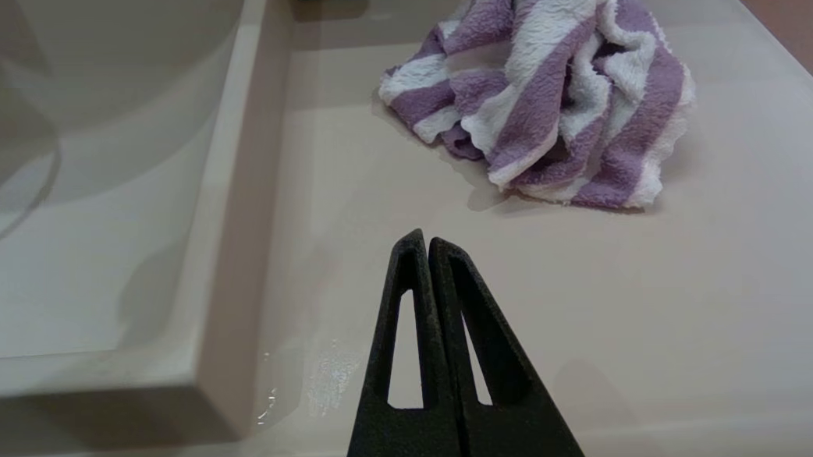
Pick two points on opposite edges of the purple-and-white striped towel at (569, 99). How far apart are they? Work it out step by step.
Physical size ≈ 17.1 cm
Opposite edges: (381, 99), (694, 99)
Size in the image = 694 - 381 = 313 px
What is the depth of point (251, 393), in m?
0.22
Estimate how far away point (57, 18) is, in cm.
35.9
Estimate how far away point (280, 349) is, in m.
0.24
